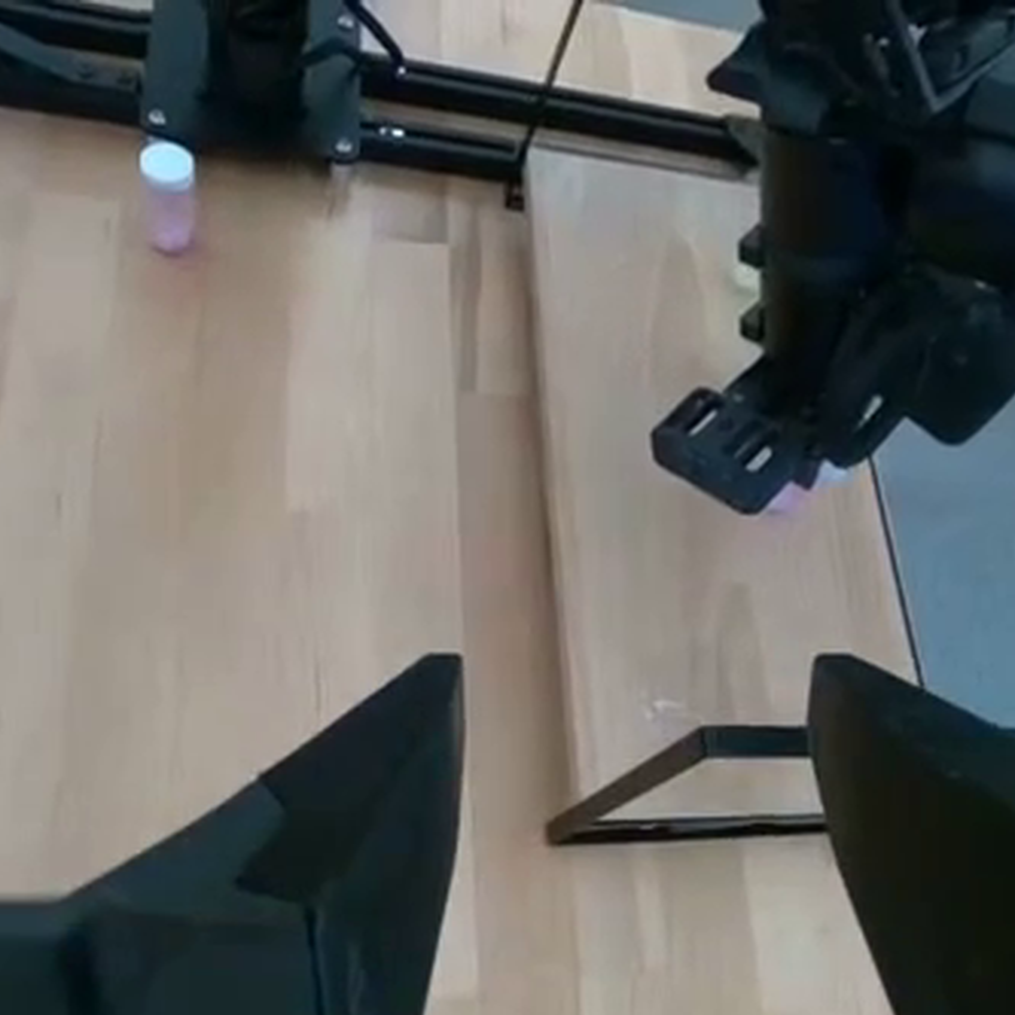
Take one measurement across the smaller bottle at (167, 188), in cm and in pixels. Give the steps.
Actual size ≈ 6.2 cm
Edge pixels: (167, 141), (167, 251)
Size in the image = 251 - 141 = 110 px
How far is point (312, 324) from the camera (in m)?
0.565
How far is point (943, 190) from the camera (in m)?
0.315
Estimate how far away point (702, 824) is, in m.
0.487
